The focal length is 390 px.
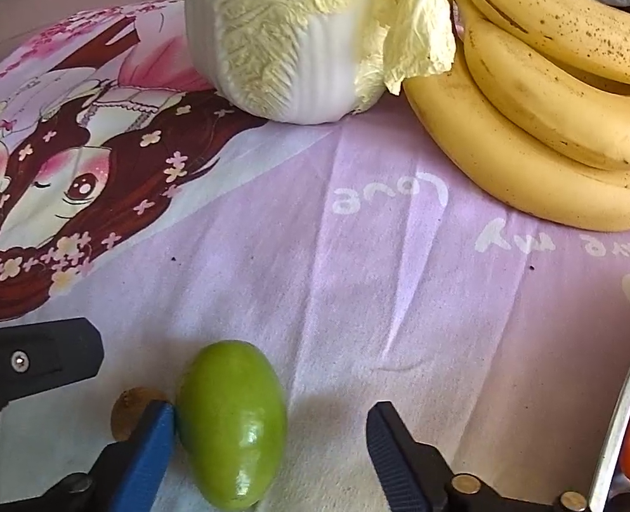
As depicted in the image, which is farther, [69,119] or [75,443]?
[69,119]

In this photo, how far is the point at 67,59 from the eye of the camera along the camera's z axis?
11.28 inches

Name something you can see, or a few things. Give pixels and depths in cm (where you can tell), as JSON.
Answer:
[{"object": "green fruit", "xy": [233, 433], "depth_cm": 10.1}, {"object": "small brown fruit", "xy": [131, 410]}, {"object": "bedsheet", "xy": [387, 288], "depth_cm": 14.8}]

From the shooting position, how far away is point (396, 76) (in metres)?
0.127

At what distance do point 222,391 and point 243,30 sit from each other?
13.7cm

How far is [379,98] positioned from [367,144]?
3.3cm

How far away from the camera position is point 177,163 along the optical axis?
197mm

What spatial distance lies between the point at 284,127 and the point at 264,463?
0.165 m

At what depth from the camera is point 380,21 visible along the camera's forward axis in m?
0.125

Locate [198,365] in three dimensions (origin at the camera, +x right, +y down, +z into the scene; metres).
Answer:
(-0.036, 0.034, 0.114)

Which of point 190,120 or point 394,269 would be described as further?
point 190,120

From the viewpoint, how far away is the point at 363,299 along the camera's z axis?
147mm

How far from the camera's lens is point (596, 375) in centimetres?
12.4

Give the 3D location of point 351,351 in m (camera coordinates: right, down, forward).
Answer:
(0.013, 0.034, 0.136)

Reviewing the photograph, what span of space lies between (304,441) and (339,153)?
13.1cm

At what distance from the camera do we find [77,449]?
11.8cm

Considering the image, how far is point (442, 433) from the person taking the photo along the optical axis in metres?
0.120

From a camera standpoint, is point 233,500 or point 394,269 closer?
point 233,500
